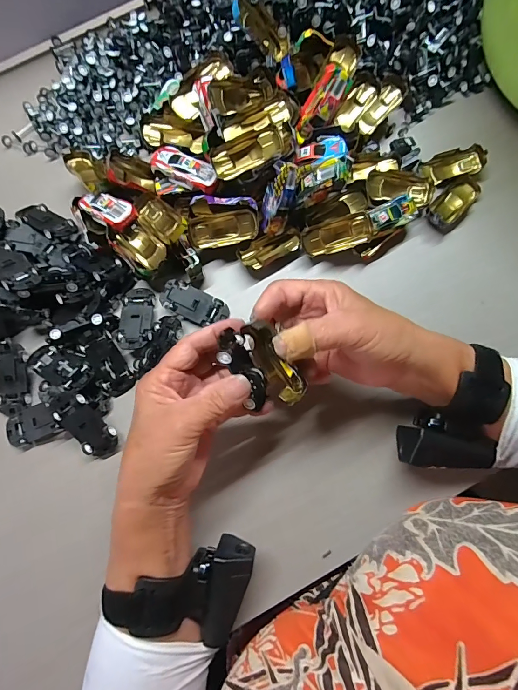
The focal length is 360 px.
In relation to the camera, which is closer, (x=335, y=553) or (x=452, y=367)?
(x=452, y=367)

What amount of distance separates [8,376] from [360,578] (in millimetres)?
334

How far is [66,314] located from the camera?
0.337 metres

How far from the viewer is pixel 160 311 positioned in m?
0.352

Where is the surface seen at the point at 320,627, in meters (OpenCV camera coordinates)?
(0.039, 0.181, 0.232)

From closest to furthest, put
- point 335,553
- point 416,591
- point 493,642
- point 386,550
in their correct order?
point 493,642, point 416,591, point 386,550, point 335,553

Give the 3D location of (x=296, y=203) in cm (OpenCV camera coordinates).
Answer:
(3.5, -13.3, 33.9)

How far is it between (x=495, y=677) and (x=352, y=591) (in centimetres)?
8.7

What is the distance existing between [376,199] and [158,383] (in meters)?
0.273

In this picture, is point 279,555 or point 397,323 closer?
point 397,323

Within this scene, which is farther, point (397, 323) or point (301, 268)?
point (301, 268)

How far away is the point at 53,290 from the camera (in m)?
0.323

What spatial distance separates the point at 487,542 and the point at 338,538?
0.410ft

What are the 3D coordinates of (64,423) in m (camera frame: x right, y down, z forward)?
(-0.169, 0.068, 0.315)

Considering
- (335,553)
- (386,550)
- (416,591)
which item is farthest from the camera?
(335,553)

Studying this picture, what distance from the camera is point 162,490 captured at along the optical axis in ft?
0.779

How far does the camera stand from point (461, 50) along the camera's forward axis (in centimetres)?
40.3

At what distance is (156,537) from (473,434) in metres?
0.244

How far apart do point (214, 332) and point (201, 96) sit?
0.217m

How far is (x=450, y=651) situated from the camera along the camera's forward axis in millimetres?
180

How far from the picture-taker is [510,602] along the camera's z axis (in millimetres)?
181

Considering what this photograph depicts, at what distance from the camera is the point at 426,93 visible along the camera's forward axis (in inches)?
15.46

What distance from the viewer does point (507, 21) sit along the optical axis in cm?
33.4
